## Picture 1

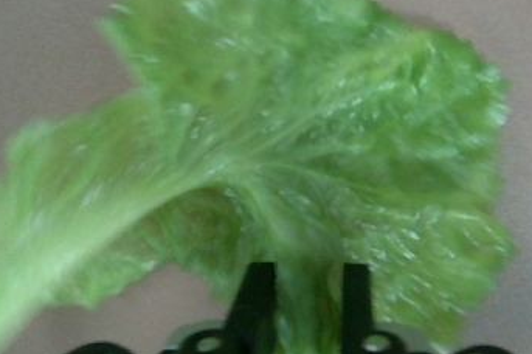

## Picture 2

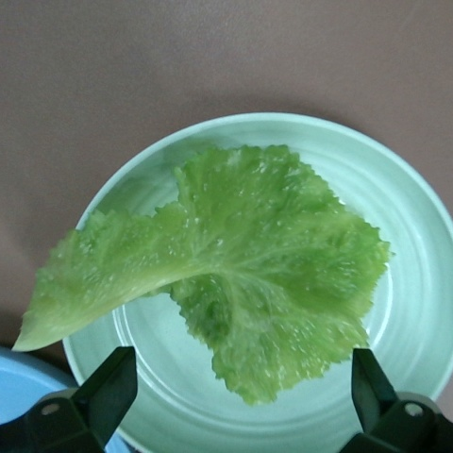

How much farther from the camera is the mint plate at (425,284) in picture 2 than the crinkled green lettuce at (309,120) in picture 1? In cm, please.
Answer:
3 cm
